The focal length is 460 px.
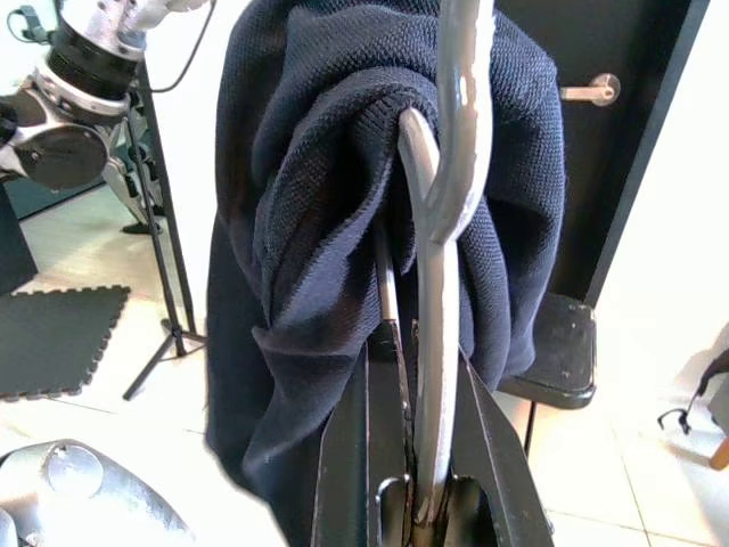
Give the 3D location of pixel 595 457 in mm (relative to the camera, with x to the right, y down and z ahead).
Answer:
(578, 472, 1137)

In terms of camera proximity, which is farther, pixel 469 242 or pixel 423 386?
pixel 469 242

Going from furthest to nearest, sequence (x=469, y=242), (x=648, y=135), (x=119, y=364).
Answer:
(x=119, y=364) → (x=648, y=135) → (x=469, y=242)

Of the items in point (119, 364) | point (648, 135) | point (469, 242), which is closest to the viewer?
point (469, 242)

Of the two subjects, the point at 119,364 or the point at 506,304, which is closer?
the point at 506,304

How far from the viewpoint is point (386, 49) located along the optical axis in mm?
86

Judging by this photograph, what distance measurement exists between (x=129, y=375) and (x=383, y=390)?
1470mm

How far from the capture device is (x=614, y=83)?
100.5 cm

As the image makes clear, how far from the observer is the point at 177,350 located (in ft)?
4.668

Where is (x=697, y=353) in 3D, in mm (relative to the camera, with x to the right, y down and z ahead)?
(821, 210, 1119)

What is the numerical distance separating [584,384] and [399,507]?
0.917 meters

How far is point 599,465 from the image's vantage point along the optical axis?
1.119 metres

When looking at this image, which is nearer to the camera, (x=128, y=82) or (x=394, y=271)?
(x=394, y=271)

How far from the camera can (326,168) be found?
8.9 centimetres

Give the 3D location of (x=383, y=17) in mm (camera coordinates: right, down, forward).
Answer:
(4, -50, 91)

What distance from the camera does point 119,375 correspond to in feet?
4.385

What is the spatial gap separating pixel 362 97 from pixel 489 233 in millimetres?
42

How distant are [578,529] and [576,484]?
109 mm

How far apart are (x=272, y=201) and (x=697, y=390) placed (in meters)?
1.365

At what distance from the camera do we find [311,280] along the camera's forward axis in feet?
0.324

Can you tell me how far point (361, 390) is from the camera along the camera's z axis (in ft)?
0.249

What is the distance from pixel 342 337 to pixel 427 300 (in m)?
0.052

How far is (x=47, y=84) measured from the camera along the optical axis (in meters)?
0.341
